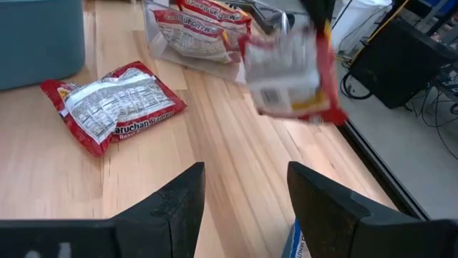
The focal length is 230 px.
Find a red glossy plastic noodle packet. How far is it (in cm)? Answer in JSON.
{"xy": [290, 67], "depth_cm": 24.4}
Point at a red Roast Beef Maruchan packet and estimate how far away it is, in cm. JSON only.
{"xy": [109, 108], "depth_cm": 27.4}
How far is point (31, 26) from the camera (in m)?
0.269
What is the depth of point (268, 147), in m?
0.355
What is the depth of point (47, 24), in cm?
27.8
